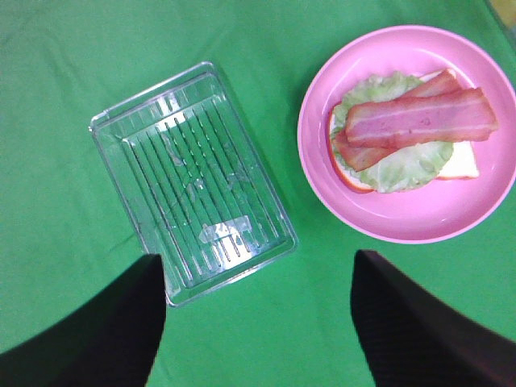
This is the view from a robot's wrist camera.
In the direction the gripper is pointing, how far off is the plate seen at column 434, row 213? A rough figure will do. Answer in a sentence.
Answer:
The gripper's remaining advance to be level with the plate seen at column 434, row 213 is 256 mm.
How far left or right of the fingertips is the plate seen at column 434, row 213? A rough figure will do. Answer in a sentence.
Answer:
The TCP must translate sideways to align with the plate seen at column 434, row 213, by 181 mm right.
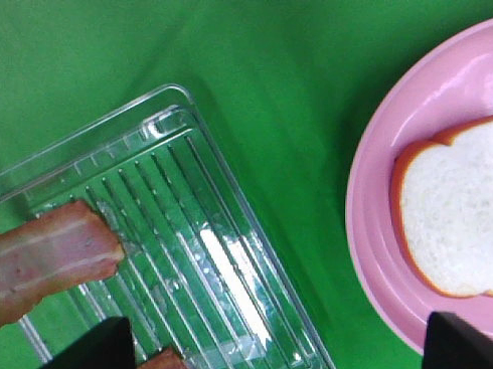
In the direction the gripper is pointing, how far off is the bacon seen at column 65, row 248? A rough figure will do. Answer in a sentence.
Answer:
The gripper's remaining advance to be level with the bacon seen at column 65, row 248 is 171 mm.
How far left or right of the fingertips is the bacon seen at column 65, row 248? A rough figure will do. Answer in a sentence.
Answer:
The TCP must translate sideways to align with the bacon seen at column 65, row 248, by 123 mm left.
